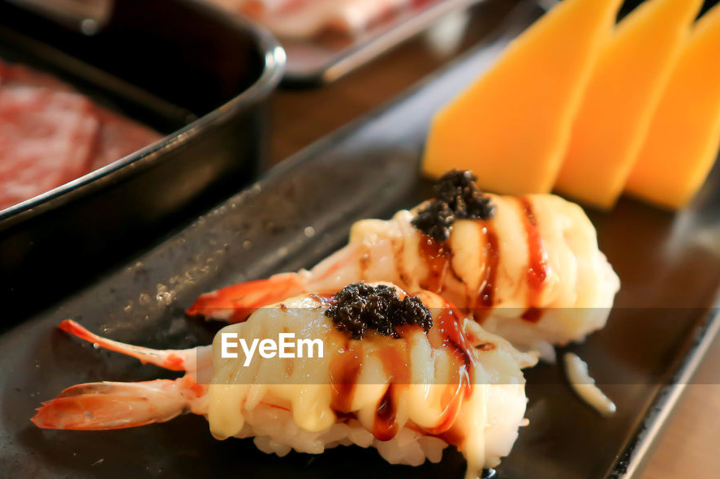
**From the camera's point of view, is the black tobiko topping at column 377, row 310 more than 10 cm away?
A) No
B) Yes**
B) Yes

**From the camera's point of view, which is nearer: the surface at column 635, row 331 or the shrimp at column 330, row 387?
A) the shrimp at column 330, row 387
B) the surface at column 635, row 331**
A) the shrimp at column 330, row 387

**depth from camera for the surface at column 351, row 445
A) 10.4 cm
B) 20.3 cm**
B) 20.3 cm

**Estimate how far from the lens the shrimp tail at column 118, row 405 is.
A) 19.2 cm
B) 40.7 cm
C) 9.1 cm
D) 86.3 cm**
A) 19.2 cm

